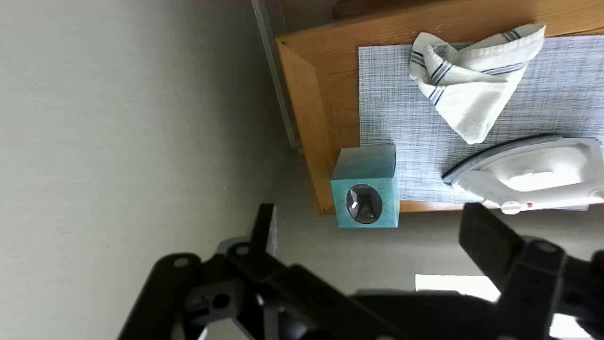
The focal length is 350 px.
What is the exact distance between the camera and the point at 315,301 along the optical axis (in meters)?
0.085

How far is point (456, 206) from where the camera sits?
2.465 ft

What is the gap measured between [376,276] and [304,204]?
13.81 inches

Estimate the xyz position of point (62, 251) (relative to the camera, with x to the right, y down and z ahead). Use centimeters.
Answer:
(-33.2, 10.8, 47.4)

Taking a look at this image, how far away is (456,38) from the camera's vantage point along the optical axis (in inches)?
22.59

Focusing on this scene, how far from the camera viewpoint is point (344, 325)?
74 millimetres

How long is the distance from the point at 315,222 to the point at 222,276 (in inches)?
34.79

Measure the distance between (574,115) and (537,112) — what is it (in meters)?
0.058

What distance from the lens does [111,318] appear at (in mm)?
544

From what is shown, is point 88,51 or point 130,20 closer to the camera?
point 88,51

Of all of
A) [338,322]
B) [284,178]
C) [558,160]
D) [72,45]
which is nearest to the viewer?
[338,322]

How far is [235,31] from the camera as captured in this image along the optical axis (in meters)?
1.060

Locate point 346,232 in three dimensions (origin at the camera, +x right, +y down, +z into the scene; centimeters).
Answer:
(11.2, 16.0, 92.2)

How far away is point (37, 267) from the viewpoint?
44.1 centimetres

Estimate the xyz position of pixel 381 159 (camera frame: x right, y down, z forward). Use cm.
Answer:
(14.9, -2.5, 66.7)

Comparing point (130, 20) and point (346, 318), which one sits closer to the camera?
point (346, 318)

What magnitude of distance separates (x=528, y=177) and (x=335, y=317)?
0.654m

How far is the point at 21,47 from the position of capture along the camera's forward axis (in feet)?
1.453

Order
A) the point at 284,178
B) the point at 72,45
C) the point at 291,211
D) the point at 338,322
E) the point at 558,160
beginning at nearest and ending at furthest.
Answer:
the point at 338,322 → the point at 72,45 → the point at 558,160 → the point at 291,211 → the point at 284,178

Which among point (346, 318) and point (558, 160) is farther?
point (558, 160)

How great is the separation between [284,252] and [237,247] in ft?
2.710

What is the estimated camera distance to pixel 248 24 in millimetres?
1167

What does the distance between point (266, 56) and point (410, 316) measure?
1.314 m
